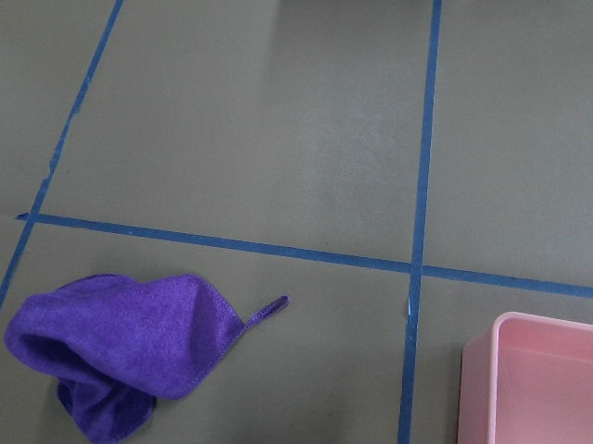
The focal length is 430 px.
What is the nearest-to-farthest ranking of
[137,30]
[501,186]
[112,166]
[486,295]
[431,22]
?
[486,295] → [501,186] → [112,166] → [431,22] → [137,30]

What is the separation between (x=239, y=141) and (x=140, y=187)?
4.63 inches

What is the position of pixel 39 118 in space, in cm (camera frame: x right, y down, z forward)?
(-30.3, -12.0, 50.2)

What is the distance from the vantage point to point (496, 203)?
0.423 meters

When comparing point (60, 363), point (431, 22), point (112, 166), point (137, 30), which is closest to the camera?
point (60, 363)

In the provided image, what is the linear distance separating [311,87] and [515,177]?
236 millimetres

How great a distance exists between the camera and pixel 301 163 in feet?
1.491

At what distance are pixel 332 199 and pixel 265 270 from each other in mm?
99

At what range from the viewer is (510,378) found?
36.5 centimetres

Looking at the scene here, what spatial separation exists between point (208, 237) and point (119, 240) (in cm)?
9.3

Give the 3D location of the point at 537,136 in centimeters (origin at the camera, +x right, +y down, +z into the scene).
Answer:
(24.9, -8.7, 44.4)

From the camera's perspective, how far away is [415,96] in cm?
47.1

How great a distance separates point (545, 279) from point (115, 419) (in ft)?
1.335

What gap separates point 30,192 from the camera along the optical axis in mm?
469

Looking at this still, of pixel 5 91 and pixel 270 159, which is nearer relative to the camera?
pixel 270 159

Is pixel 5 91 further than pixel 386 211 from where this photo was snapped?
Yes

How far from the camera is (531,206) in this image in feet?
1.374

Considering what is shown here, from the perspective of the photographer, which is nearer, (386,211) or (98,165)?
(386,211)

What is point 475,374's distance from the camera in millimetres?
320

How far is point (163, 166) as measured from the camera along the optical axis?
0.467 metres

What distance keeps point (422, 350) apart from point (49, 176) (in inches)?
16.94

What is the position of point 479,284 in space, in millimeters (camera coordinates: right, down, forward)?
(169, 59, 397)

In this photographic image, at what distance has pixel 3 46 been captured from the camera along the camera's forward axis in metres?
0.546
